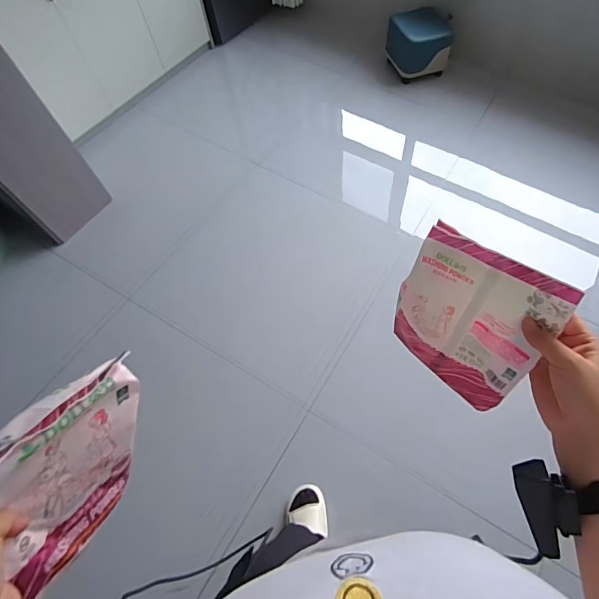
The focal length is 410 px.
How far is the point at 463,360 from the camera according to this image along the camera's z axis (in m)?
0.483

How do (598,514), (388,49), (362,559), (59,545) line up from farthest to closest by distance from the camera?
(388,49) > (59,545) > (598,514) > (362,559)

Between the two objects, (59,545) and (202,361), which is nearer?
(59,545)

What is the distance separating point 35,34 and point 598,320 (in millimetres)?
2521

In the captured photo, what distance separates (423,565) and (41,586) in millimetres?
414

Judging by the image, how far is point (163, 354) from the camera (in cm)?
178.4

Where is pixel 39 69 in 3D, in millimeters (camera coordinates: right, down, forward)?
(-1049, -959, 1761)

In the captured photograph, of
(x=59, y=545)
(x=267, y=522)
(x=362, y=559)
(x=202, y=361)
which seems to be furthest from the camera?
(x=202, y=361)

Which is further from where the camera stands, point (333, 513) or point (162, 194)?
point (162, 194)

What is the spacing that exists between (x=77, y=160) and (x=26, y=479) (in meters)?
1.651

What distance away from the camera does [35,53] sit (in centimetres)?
169.3

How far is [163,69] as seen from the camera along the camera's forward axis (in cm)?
231.5

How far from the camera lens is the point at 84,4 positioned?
5.688 ft

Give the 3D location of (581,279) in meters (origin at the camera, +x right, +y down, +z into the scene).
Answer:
(1.533, -0.105, 2.036)

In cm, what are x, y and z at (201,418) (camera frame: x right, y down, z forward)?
(-34.8, 43.6, 171.3)

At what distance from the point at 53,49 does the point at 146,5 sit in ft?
1.716

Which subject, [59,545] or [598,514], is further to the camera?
[59,545]

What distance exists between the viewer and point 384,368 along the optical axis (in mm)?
1621

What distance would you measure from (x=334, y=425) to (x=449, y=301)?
1296 mm

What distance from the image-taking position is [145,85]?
2303mm

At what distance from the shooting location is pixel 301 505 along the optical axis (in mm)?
1360

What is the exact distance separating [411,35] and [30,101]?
1786 mm

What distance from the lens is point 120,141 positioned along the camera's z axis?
2.071m
